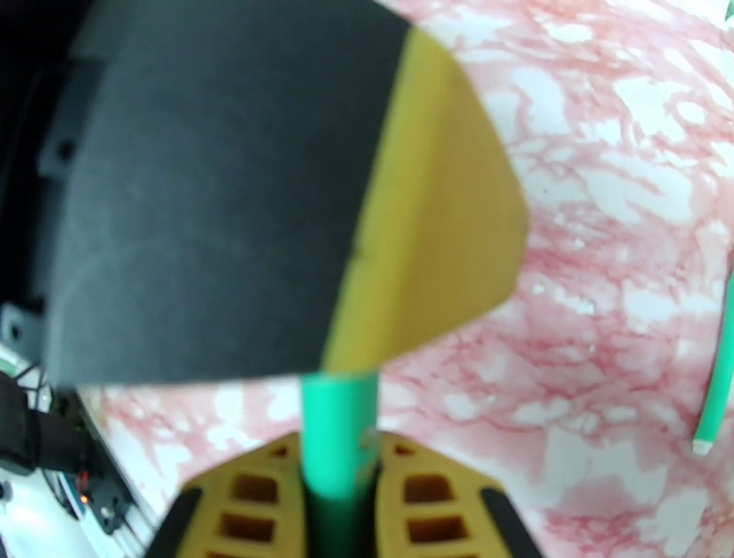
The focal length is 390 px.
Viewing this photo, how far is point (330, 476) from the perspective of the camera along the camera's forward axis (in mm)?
65

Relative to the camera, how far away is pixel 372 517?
0.231 feet

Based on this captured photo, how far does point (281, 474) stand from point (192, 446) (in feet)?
0.710

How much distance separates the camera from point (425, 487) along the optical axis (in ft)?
0.230

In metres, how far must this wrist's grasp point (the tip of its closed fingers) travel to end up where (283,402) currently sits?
0.146

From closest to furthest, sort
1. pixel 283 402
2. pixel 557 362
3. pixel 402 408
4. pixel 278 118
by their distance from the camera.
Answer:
pixel 278 118 → pixel 557 362 → pixel 402 408 → pixel 283 402

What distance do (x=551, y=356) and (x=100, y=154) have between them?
0.201 metres

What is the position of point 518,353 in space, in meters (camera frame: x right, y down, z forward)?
(0.090, 0.046, 0.181)

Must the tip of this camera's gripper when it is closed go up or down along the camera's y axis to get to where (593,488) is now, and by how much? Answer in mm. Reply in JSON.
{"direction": "down", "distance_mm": 63}

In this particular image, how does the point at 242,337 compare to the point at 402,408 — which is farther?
the point at 402,408

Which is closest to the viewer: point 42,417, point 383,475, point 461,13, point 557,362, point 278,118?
point 278,118

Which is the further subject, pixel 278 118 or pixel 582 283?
pixel 582 283

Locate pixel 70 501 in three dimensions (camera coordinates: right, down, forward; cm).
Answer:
(-31.1, 26.5, 27.2)

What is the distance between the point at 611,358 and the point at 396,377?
0.120 metres

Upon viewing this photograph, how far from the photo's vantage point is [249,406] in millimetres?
234

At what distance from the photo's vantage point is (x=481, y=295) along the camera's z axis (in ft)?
0.156

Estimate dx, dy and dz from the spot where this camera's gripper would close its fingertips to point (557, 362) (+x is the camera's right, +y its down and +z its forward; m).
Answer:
(0.106, 0.001, 0.080)

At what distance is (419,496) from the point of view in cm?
7.0

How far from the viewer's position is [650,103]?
19.2 cm

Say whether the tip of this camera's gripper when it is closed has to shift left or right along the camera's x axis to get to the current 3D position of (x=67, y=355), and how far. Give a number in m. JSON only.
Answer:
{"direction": "left", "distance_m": 0.031}

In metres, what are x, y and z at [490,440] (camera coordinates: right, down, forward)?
(0.073, 0.089, 0.169)

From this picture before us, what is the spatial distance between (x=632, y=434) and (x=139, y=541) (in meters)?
0.369

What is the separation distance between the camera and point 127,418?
27.7cm

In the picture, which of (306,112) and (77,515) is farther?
(77,515)

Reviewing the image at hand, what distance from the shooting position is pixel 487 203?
4.3 centimetres

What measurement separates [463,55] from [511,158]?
0.125 meters
